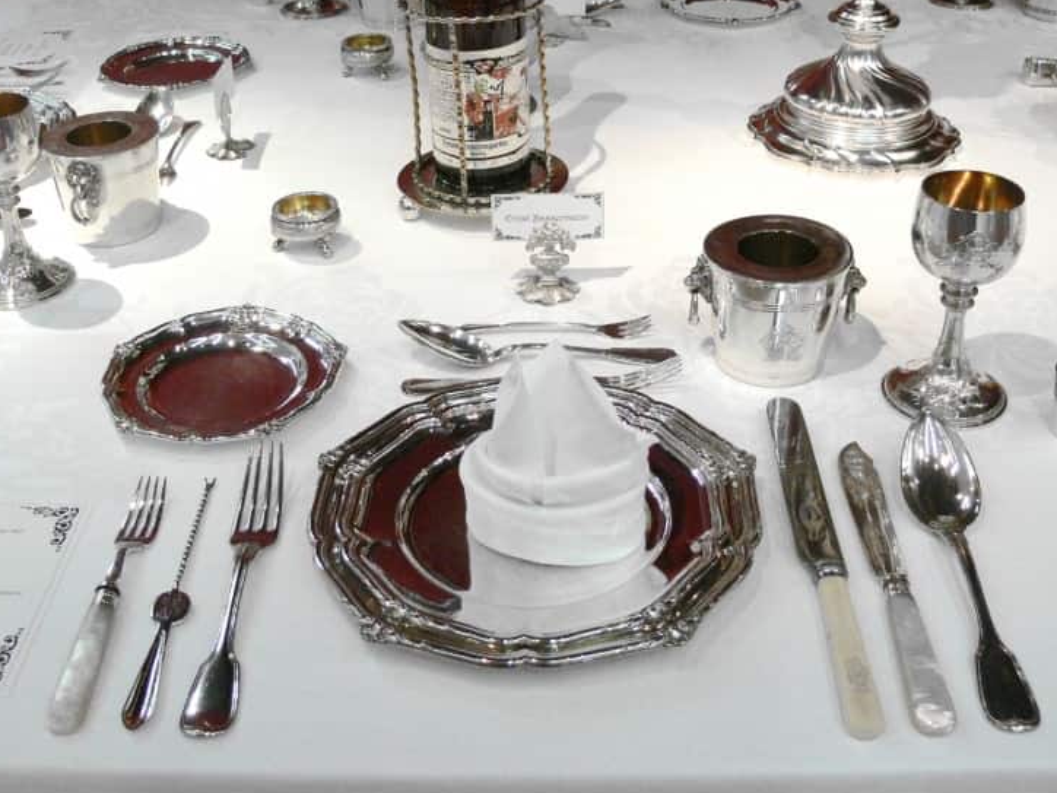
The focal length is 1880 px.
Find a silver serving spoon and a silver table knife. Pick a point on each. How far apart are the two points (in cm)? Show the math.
Silver serving spoon: pixel (949, 517), depth ~ 108.3 cm
Silver table knife: pixel (824, 567), depth ~ 104.3 cm
Difference across the image ~ 8.2 cm
Depth difference = 108.3 - 104.3 = 4.0 cm
Straight-line distance = sqrt(difference across the image**2 + depth difference**2) = sqrt(8.2**2 + 4.0**2) = 9.1 cm
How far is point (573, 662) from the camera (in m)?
0.971
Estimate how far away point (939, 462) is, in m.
1.109
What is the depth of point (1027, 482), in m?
1.124
